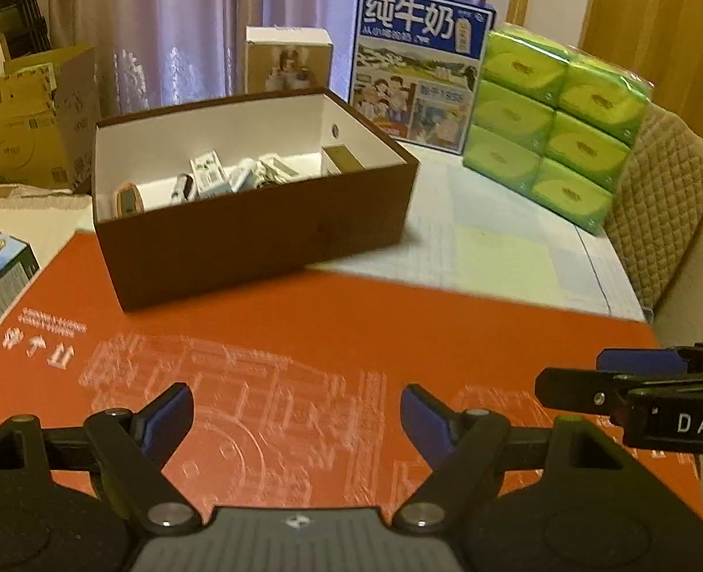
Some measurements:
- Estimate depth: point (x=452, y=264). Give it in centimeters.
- approximately 52.7 centimeters
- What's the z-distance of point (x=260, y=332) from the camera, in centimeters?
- approximately 41.3 centimeters
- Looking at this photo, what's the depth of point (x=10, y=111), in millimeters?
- approximately 876 millimeters
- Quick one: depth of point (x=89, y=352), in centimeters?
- approximately 35.8 centimeters
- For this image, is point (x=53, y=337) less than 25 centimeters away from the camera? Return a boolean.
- false
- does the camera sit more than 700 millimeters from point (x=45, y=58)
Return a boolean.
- true
